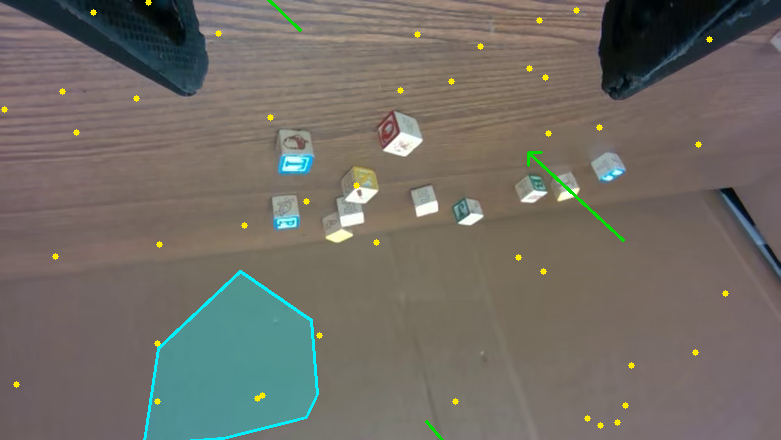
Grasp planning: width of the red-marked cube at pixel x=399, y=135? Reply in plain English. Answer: Measured across, the red-marked cube at pixel x=399, y=135 comes to 4.7cm.
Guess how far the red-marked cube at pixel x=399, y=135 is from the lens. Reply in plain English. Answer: The camera depth at the red-marked cube at pixel x=399, y=135 is 37.8cm.
